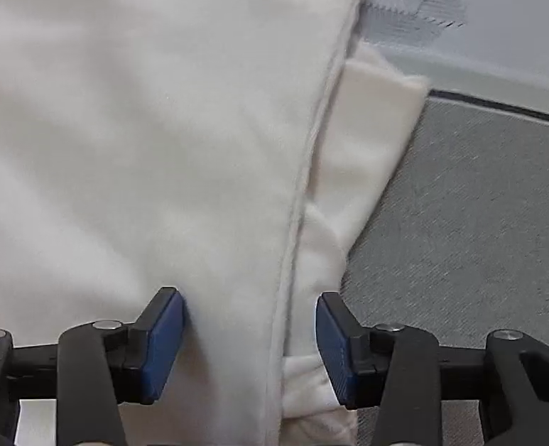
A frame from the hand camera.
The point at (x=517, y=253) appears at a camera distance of 21.2 cm.
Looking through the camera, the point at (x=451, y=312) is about 20.2 cm away.
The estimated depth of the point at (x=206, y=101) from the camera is 19.6 cm.
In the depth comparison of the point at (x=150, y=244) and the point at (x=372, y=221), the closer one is the point at (x=150, y=244).
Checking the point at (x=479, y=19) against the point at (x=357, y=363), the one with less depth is the point at (x=357, y=363).
